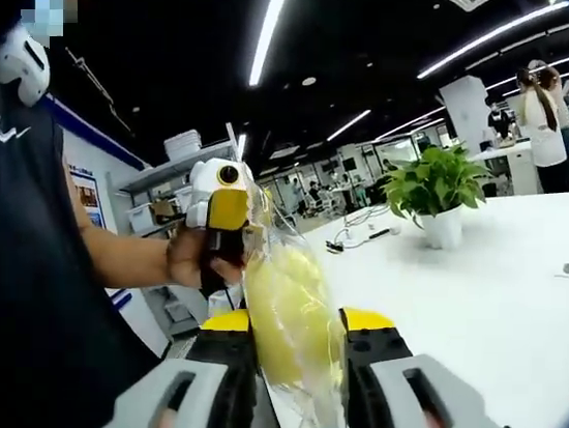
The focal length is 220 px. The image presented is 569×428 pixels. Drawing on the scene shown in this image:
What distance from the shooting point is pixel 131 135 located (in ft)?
8.702

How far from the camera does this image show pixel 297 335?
0.080m

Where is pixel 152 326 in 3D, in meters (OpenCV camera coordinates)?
(-1.486, 1.239, 1.861)

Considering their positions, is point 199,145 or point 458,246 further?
point 199,145

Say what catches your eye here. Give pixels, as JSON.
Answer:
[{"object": "clear plastic bag", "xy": [276, 234]}]

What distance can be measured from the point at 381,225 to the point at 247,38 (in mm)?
2332

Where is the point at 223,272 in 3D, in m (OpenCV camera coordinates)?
(-0.063, 0.060, 0.215)

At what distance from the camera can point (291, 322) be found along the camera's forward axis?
3.25 inches

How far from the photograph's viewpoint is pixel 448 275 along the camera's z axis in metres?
0.439

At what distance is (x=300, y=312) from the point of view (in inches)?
3.33

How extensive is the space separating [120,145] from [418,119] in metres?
6.330

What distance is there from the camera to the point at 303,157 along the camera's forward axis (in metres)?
5.867

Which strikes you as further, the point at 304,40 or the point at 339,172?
the point at 339,172

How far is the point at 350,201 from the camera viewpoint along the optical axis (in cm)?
527.2

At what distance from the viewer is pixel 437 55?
2.351 meters

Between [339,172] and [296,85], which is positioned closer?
[296,85]

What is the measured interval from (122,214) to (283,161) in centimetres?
446.7

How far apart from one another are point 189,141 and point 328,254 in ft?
6.548
